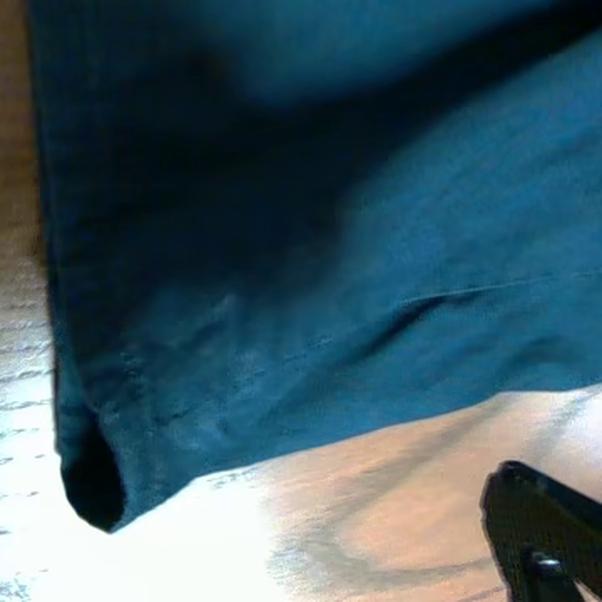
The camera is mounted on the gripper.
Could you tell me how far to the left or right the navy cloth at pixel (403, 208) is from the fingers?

0.049 m to the right

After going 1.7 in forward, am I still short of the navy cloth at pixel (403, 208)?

yes

